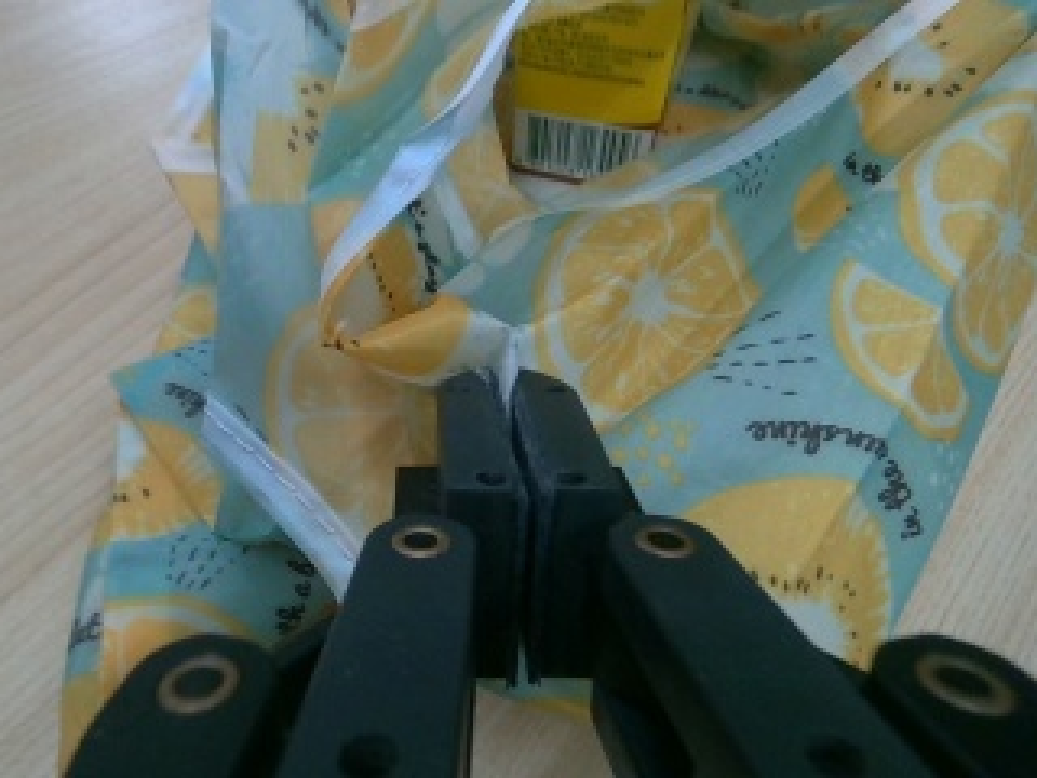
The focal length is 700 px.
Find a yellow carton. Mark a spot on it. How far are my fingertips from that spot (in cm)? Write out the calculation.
Where the fingertips would meet: at (491, 429), depth ≈ 11.2 cm
Yellow carton: at (591, 79), depth ≈ 18.3 cm
Ahead = object depth − fingertip depth = 18.3 − 11.2 = 7.1 cm
Right of the fingertips ≈ 3.3 cm
Down from the fingertips ≈ -8.7 cm
Distance = √(ahead² + right² + down²) = √(7.1² + 3.3² + (-8.7)²) = 11.7 cm
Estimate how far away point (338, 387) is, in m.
0.124
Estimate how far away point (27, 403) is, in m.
0.181
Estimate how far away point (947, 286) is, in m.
0.132
